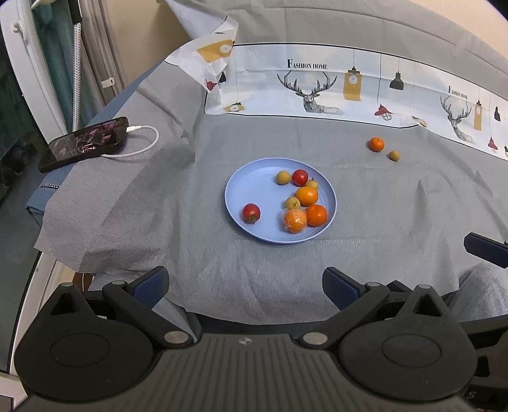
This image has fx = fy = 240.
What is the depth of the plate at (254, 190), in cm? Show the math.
Real size ≈ 19.9 cm
Opposite edges: (224, 200), (337, 200)
Size in pixels = 337 - 224 = 113 px
Depth = focal length · real size / size in pixels = 240 · 19.9 / 113 = 42.3 cm
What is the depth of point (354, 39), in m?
0.537
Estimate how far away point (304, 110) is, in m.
0.645
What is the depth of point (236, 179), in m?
0.443
